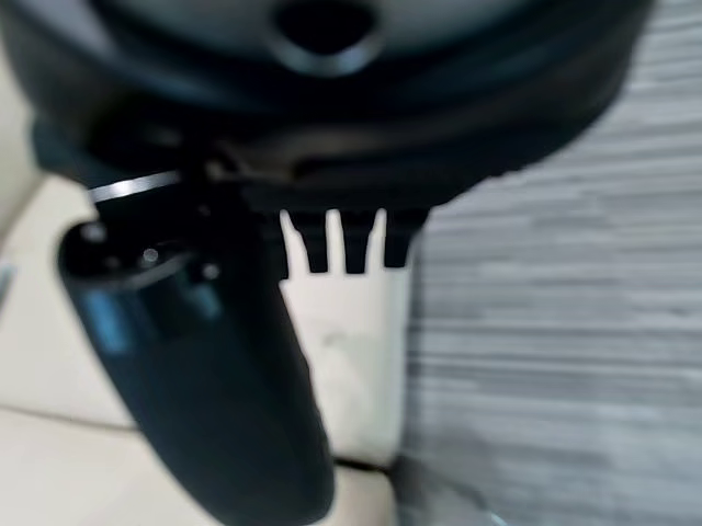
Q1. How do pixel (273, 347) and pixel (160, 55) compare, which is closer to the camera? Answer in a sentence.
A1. That's pixel (160, 55).

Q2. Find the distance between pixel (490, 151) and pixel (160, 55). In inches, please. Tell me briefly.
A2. Roughly 2.2 in.

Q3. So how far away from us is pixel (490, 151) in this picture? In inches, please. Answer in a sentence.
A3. Its depth is about 2.5 in.

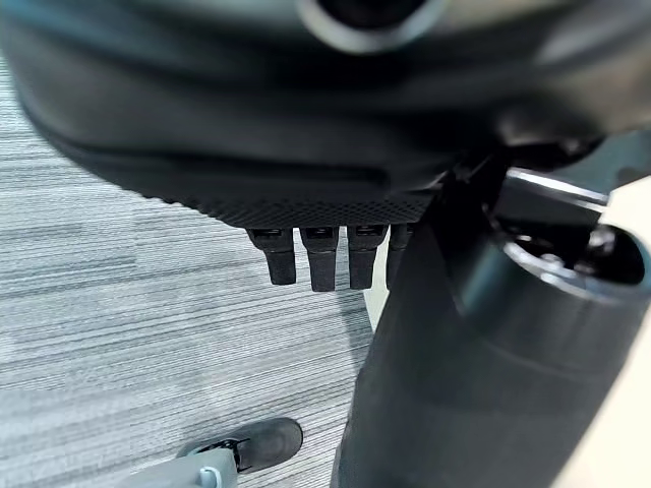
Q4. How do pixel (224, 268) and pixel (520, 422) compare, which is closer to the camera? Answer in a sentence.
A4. That's pixel (520, 422).

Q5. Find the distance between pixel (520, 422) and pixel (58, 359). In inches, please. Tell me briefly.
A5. Roughly 25.6 in.

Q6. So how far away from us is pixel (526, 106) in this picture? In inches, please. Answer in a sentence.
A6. Its depth is about 1.9 in.

